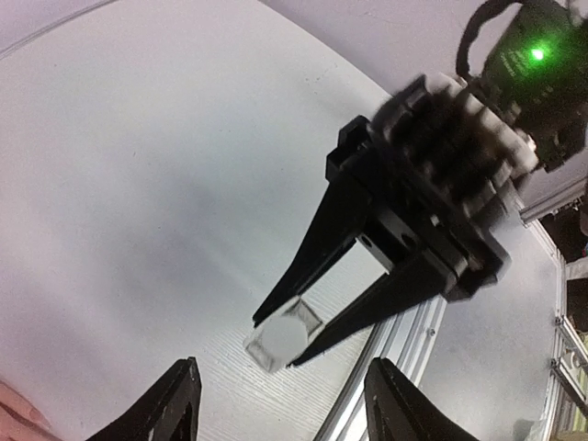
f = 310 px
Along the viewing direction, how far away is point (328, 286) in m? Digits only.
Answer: 0.378
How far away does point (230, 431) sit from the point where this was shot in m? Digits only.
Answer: 0.263
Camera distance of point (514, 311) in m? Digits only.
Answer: 0.493
